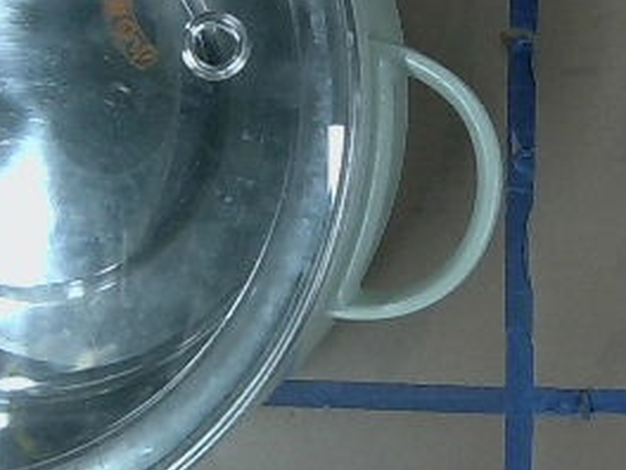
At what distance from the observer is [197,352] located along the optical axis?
29.3cm

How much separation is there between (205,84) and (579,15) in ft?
0.473

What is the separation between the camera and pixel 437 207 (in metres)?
0.397

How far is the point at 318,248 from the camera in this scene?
10.80 inches

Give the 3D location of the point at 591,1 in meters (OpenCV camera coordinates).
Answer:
(0.099, -0.083, 0.381)

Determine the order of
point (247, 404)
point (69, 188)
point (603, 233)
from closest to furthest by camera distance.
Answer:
point (247, 404)
point (69, 188)
point (603, 233)

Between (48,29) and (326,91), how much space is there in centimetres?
10.4

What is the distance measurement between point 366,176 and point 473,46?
137 mm

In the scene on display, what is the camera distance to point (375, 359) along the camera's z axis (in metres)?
0.407

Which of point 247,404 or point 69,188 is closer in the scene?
point 247,404

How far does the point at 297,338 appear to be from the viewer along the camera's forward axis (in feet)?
0.906

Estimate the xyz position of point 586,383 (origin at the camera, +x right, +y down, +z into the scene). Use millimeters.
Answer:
(99, 53, 397)

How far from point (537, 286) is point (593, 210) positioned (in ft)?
0.112

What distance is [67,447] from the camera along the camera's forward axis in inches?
11.72

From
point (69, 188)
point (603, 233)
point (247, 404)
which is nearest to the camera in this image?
point (247, 404)

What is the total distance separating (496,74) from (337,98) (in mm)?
136

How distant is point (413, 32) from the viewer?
0.392 m

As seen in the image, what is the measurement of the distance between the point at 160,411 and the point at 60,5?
0.413 ft

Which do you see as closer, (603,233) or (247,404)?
(247,404)

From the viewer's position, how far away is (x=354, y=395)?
410mm

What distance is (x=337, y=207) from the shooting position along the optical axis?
10.67 inches

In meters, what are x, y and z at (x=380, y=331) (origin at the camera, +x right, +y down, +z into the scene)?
(0.025, 0.035, 0.406)
